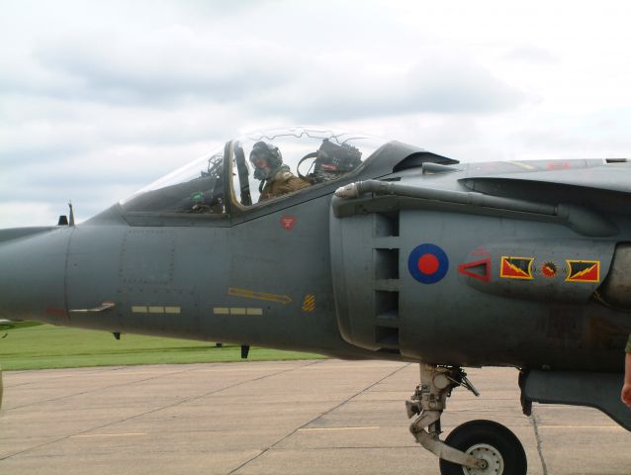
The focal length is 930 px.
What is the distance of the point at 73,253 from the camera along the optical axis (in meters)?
7.35

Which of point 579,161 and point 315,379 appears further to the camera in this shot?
point 315,379

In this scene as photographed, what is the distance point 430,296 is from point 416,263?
0.80 feet

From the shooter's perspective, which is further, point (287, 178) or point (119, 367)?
point (119, 367)

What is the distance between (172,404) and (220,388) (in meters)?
1.88

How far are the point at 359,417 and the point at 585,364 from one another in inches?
234

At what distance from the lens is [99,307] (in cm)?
727

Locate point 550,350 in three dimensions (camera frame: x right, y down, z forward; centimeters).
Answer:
(164, 79, 645)

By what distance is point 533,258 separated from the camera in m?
6.11

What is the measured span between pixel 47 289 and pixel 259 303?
5.62 ft

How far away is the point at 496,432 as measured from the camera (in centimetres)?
702

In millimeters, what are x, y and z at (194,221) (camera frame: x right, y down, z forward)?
(-948, -128, 7250)

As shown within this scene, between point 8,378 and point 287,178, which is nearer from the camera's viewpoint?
point 287,178

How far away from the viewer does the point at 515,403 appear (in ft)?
42.7

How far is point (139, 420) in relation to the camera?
12914 millimetres

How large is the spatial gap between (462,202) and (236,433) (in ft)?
19.2

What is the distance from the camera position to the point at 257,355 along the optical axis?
75.6 feet

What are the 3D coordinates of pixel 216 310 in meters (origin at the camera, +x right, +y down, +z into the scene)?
(-0.76, 0.56, 7.08)

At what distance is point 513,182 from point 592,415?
6.43m

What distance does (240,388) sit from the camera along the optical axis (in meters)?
16.1

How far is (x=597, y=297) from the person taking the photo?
613cm

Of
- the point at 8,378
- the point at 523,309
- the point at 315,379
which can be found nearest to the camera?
the point at 523,309

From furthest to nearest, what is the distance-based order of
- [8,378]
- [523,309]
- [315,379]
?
[8,378], [315,379], [523,309]
